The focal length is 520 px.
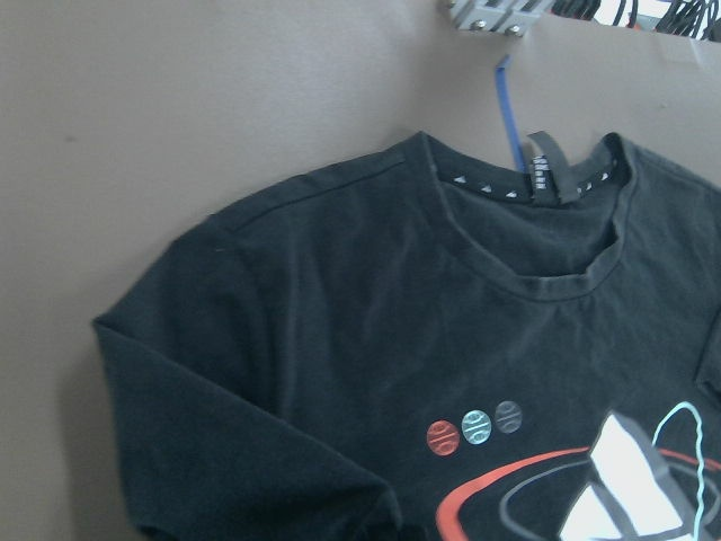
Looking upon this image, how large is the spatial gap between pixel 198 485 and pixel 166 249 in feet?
0.356

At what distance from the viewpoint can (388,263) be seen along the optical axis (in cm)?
29.7

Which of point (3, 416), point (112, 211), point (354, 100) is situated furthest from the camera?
point (354, 100)

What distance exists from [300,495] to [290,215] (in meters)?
0.139

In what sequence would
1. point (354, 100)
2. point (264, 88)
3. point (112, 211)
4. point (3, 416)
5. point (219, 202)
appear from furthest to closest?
1. point (354, 100)
2. point (264, 88)
3. point (219, 202)
4. point (112, 211)
5. point (3, 416)

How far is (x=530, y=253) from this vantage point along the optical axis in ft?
1.119

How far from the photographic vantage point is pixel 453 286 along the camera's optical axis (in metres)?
0.311

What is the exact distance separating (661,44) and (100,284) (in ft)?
1.705

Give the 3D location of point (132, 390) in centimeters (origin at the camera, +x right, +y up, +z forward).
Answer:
(-9.6, -4.9, 21.9)

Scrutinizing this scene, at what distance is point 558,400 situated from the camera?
1.058 ft

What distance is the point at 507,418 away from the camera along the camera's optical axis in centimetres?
30.4

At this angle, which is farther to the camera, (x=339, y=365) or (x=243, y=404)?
(x=339, y=365)

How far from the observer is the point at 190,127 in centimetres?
27.9

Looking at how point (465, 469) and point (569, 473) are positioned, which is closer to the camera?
point (465, 469)

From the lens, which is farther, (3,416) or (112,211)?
(112,211)

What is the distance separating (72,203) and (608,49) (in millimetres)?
436

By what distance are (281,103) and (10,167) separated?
141 millimetres

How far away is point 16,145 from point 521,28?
1.111ft

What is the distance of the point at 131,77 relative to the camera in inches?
10.74

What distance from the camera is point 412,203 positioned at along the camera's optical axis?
0.311 m

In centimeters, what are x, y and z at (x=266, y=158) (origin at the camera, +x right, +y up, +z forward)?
(-5.3, 6.4, 29.2)

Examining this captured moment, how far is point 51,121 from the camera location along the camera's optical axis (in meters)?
0.251

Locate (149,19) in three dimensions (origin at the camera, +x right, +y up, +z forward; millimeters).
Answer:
(-116, 139, 286)
